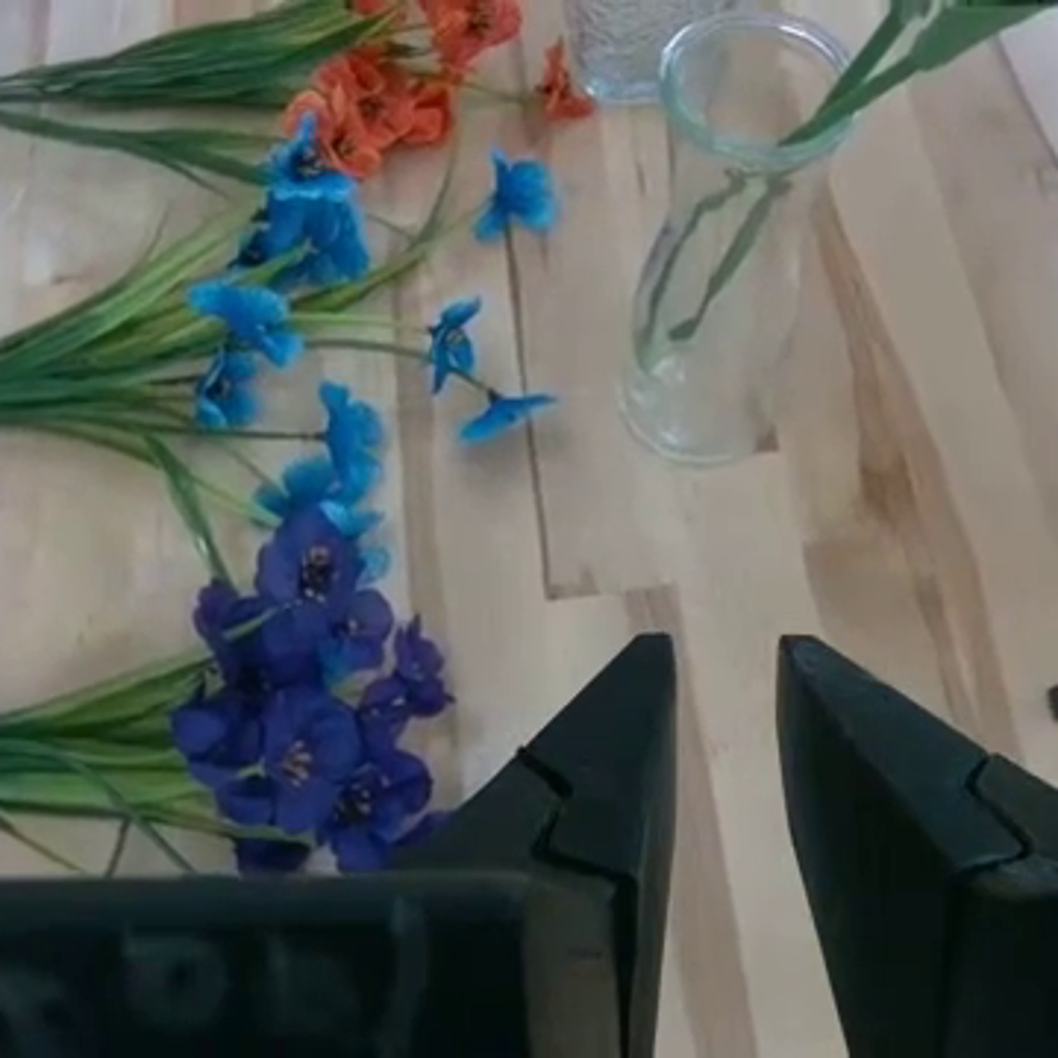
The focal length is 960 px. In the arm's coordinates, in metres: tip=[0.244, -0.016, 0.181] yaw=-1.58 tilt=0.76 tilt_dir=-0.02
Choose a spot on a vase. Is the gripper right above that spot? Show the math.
Vase: pixel (750, 63)
Going straight down, the gripper lands at: (678, 830)
Gap right in the picture ≈ 0.011 m
Gap up in the picture ≈ 0.163 m
Picture right, in the arm's axes = (cos(yaw), sin(yaw)) = (cos(-1.58), sin(-1.58)) = (-0.009, -1.000)
Picture up, in the arm's axes = (-sin(yaw), cos(yaw)) = (1.000, -0.009)
Move = gap right × picture right + gap up × picture up = 0.011 × (-0.009, -1.000) + 0.163 × (1.000, -0.009) = (0.163, -0.012) m
Target = tip + move = (0.244, -0.016) + (0.163, -0.012) = (0.407, -0.028) m
Length of the move = √(0.163² + (-0.012)²) = 0.163 m
Lined up (within 0.02 m)? 0.163 ≥ 0.02, so no
